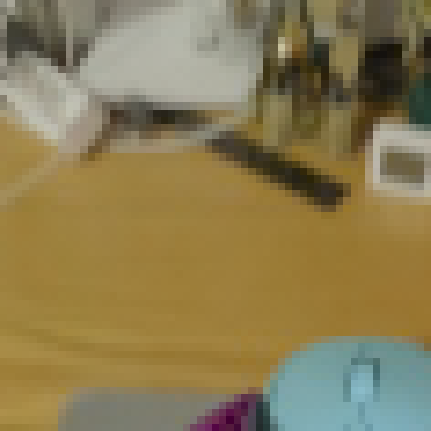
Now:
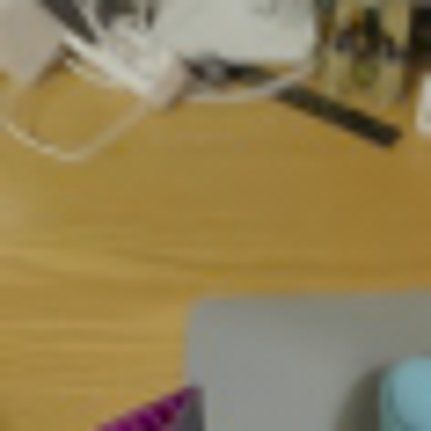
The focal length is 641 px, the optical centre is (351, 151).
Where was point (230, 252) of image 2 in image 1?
[125, 333]
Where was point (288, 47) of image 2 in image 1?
[227, 88]
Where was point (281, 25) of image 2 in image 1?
[221, 63]
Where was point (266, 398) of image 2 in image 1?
out of view
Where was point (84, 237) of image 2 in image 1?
out of view
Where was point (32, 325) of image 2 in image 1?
out of view
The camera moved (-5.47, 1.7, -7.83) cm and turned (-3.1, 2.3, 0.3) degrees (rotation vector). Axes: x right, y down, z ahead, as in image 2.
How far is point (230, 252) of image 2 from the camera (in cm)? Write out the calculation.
Same point in image 1: (125, 333)
Lens distortion: too large to triangulate
Depth ≈ 38.8 cm
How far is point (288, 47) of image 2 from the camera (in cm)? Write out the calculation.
Same point in image 1: (227, 88)
Lens distortion: small
Without the rotation = (227, 88) rotated by (3.1, -2.3, -0.3) degrees = (199, 53)
Shift in x = 199 - 288 = -89 px
Pixels from centre = 199 - 351 = -152 px
Depth = (focal length · move right - pixels from centre · move ahead) / shift = (641 · (-5.47) - (-152) · (-7.83)) / (-89) = (-3506.27 - 1190.16) / (-89) = -4696.43 / (-89) = 52.8 cm
